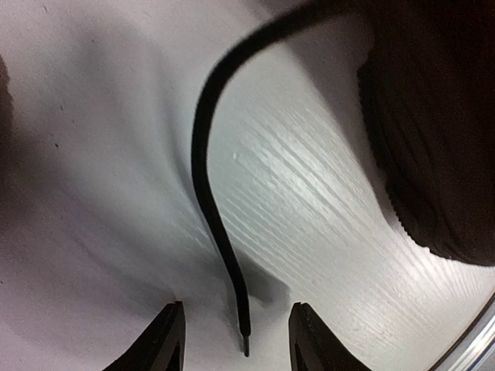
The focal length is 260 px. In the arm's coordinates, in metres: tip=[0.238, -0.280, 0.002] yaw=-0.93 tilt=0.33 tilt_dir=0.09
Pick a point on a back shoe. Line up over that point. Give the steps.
Back shoe: pixel (428, 134)
Spot straight below the gripper: (240, 309)
Offset right in the picture ≈ 0.056 m
Offset up in the picture ≈ 0.070 m
Picture right, in the arm's axes = (cos(yaw), sin(yaw)) = (cos(-0.93), sin(-0.93)) = (0.598, -0.802)
Picture up, in the arm's axes = (-sin(yaw), cos(yaw)) = (0.802, 0.598)
Move = offset right * picture right + offset up * picture up = 0.056 * (0.598, -0.802) + 0.070 * (0.802, 0.598) = (0.090, -0.003) m
Target = tip + move = (0.238, -0.280) + (0.090, -0.003) = (0.328, -0.283) m
Length of the move = sqrt(0.090^2 + (-0.003)^2) = 0.090 m
Lined up already (within 0.02 m)? 0.090 >= 0.02, so no
